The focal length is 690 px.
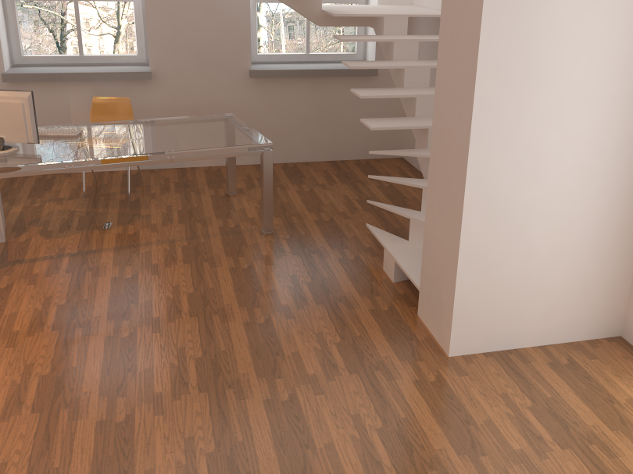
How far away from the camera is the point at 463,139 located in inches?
138

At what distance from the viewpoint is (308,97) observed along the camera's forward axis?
7.21m

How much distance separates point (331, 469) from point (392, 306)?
5.15 ft

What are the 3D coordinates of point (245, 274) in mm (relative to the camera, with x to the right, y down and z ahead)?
(-494, 262, 4874)

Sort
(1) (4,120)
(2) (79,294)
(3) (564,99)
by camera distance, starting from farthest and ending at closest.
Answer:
(1) (4,120), (2) (79,294), (3) (564,99)

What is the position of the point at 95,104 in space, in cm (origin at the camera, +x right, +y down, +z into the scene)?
(-201, -121, 636)

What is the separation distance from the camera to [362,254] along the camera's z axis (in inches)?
206

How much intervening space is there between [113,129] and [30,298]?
1680mm

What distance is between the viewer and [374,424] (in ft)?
11.0

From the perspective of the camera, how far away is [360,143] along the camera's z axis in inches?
297

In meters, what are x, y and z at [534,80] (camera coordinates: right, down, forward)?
(1.08, -0.78, 3.39)

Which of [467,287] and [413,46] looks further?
[413,46]

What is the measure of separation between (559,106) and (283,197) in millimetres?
3298

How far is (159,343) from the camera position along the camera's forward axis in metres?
4.02

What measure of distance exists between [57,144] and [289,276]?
78.0 inches

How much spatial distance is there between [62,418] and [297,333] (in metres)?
1.37

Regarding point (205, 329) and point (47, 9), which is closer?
point (205, 329)

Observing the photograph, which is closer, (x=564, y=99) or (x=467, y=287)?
(x=564, y=99)

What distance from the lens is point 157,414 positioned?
11.2 feet

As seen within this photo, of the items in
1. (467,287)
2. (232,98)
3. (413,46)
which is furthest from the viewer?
(232,98)

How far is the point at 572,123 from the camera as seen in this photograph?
11.6 ft

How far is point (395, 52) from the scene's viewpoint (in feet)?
19.0

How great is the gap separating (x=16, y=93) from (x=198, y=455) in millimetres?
3031
